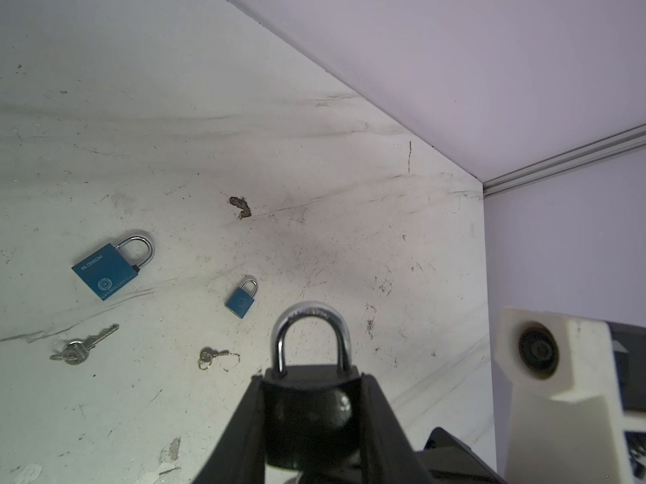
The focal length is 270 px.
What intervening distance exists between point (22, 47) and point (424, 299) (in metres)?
0.602

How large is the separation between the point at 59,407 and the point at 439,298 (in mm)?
540

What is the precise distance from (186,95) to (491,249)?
0.716 metres

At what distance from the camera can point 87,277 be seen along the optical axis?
235mm

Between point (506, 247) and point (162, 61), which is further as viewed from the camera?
point (506, 247)

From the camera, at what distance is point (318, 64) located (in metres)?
0.470

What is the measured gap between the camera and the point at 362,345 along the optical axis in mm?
409

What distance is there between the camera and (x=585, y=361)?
0.105m

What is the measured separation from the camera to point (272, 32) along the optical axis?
42.1cm

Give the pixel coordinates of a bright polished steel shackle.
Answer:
(311, 331)

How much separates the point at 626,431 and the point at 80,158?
0.403m

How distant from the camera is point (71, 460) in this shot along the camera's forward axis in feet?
0.725

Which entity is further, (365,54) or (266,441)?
(365,54)

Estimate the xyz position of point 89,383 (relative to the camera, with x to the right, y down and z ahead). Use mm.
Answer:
(-206, 117, 235)

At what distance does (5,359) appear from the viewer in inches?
8.24

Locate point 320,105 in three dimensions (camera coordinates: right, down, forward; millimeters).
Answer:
(-5, -211, 446)

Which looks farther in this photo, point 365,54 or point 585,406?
point 365,54

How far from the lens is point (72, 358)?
23.1cm
